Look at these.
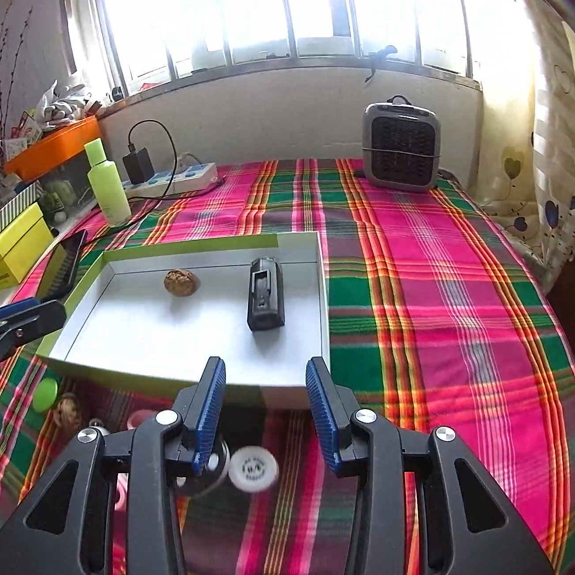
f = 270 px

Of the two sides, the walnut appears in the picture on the left.
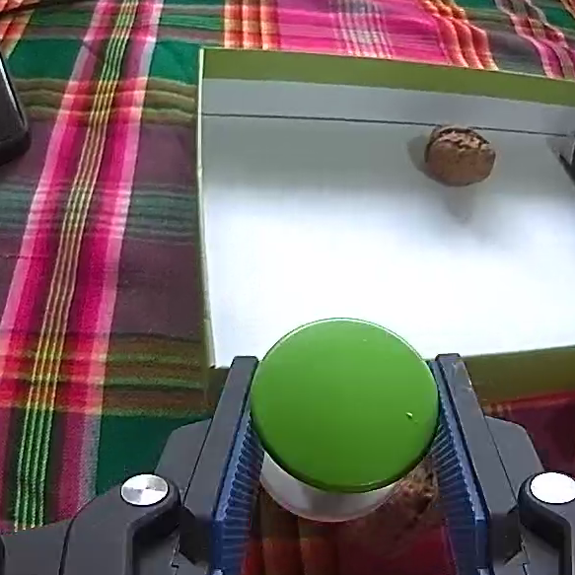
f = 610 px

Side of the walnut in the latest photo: right.
